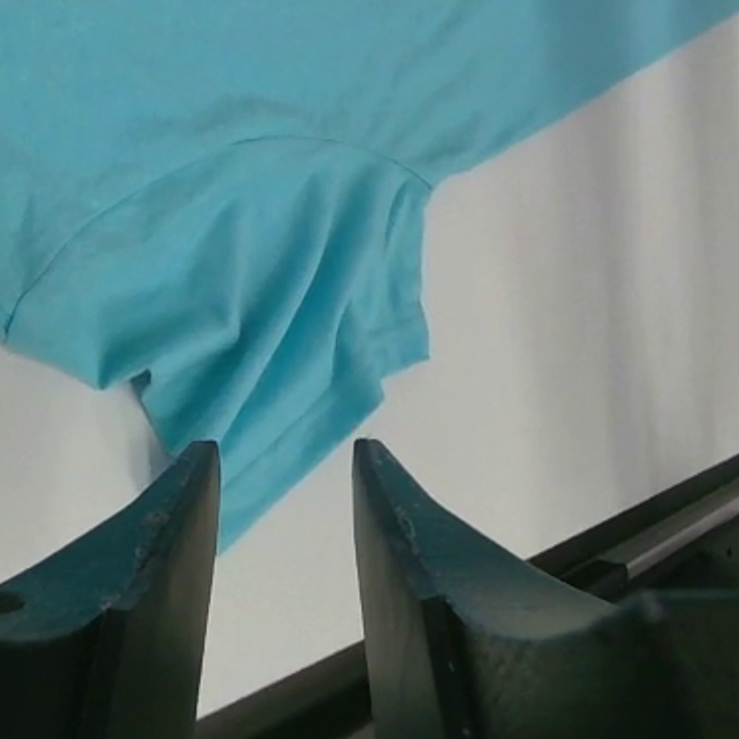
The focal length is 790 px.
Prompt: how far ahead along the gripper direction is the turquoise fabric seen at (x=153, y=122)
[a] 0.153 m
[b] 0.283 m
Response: [a]

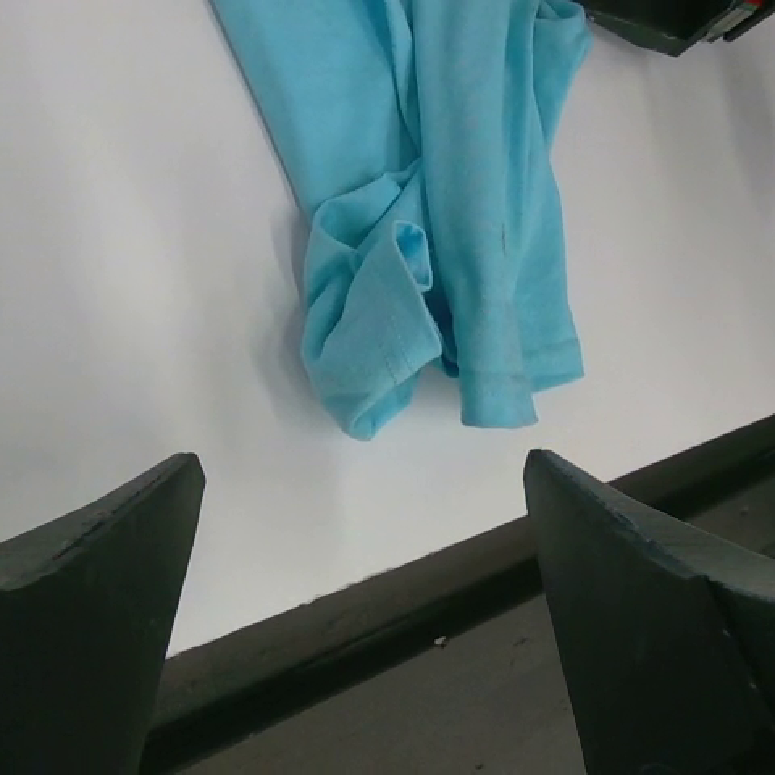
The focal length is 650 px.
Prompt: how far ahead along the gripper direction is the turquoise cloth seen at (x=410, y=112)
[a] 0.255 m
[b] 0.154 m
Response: [b]

